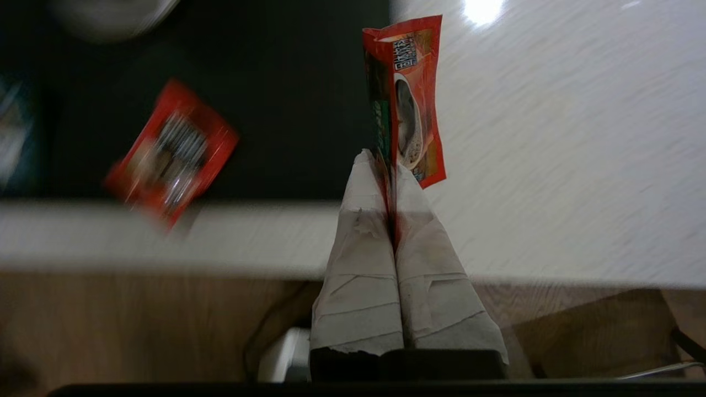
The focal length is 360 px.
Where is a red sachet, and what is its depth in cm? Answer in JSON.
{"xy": [167, 170], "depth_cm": 24.2}
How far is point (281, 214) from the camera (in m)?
0.241
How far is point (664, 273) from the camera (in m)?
0.198
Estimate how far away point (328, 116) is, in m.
0.224
